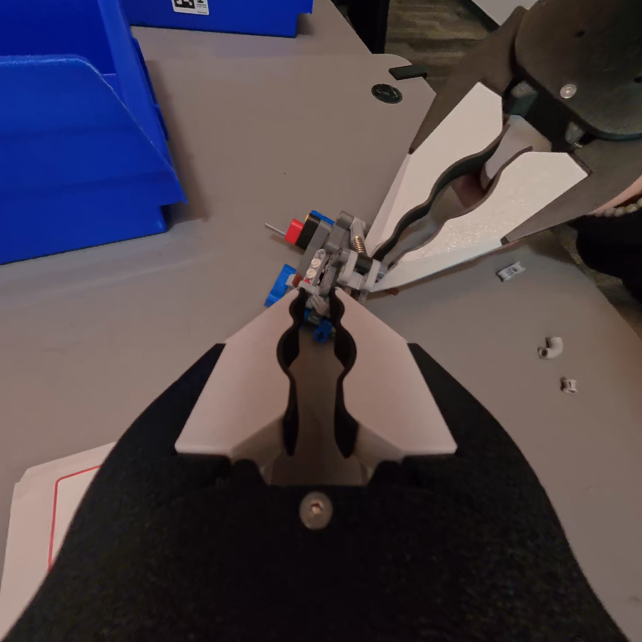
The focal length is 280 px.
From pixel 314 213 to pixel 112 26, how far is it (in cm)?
19.8

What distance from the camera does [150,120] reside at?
16.0cm

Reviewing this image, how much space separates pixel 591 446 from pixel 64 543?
0.837 ft

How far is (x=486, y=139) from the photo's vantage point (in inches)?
5.01

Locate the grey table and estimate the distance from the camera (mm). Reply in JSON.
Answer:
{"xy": [132, 348], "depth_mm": 158}

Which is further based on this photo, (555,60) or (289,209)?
(289,209)

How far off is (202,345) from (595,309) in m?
0.298

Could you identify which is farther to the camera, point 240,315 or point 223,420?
point 240,315

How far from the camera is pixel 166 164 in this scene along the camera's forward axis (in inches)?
5.58

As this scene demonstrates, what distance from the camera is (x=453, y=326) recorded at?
197 millimetres

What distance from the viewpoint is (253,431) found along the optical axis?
6.7cm

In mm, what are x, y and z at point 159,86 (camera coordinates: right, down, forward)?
(-149, -217, 252)

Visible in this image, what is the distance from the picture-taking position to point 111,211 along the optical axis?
0.158m

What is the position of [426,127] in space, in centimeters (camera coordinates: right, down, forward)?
(5.1, -9.4, 13.4)

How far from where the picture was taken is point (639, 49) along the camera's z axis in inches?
4.30

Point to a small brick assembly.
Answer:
[331, 255]

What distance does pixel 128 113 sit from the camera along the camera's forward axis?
11.6 cm

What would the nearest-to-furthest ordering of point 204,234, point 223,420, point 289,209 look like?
1. point 223,420
2. point 204,234
3. point 289,209
